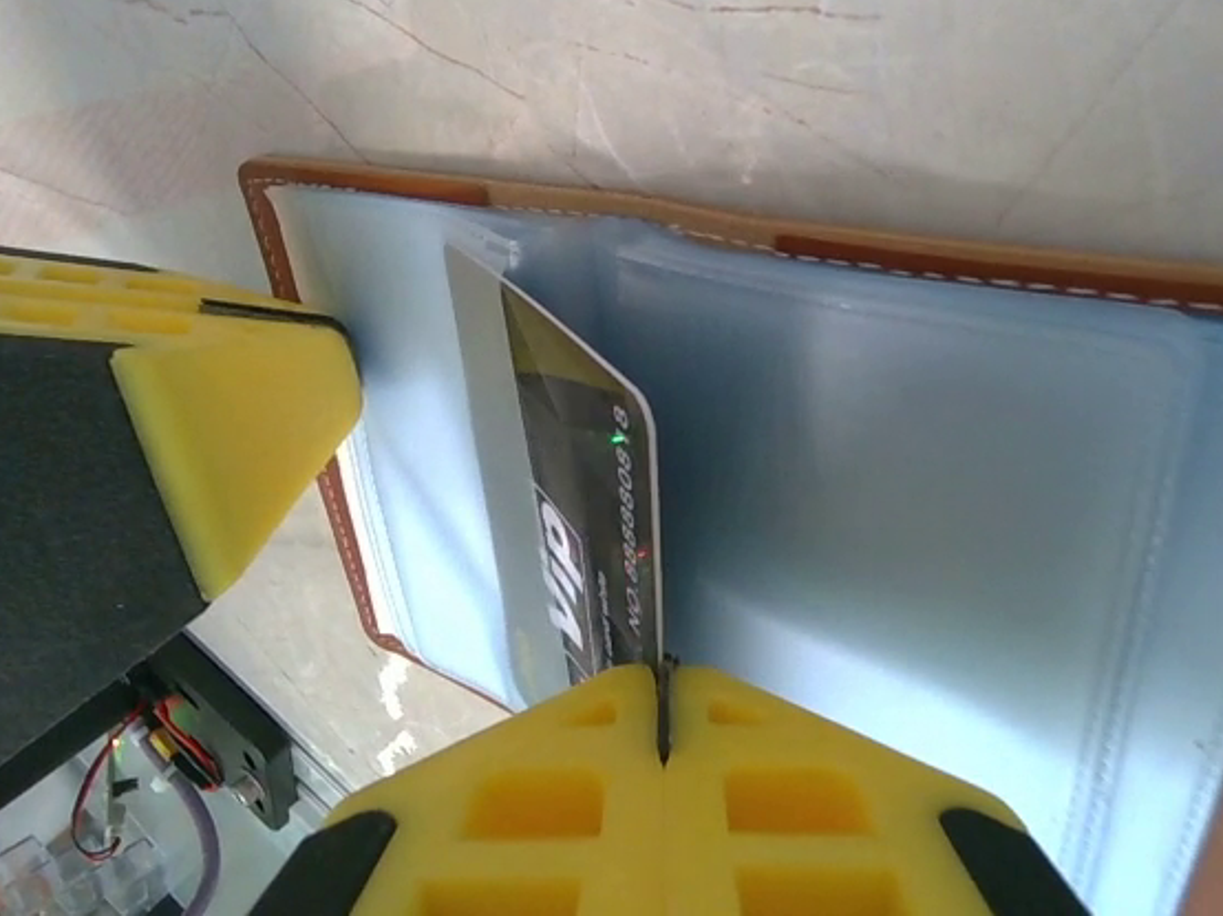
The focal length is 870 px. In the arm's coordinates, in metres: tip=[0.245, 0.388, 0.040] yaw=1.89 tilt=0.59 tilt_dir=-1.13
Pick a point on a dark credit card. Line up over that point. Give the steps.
Dark credit card: at (583, 517)
Where the gripper would land: (770, 581)
Offset right in the picture ≈ -0.020 m
Offset up in the picture ≈ 0.010 m
Picture right, in the arm's axes = (cos(yaw), sin(yaw)) = (cos(1.89), sin(1.89)) = (-0.314, 0.949)
Picture up, in the arm's axes = (-sin(yaw), cos(yaw)) = (-0.949, -0.314)
Move = offset right · picture right + offset up · picture up = -0.020 · (-0.314, 0.949) + 0.010 · (-0.949, -0.314) = (-0.003, -0.022) m
Goal = tip + move = (0.245, 0.388) + (-0.003, -0.022) = (0.242, 0.366) m
Distance to move = √((-0.003)² + (-0.022)²) = 0.022 m
Lined up before the move (within 0.02 m)? 0.022 ≥ 0.02, so no
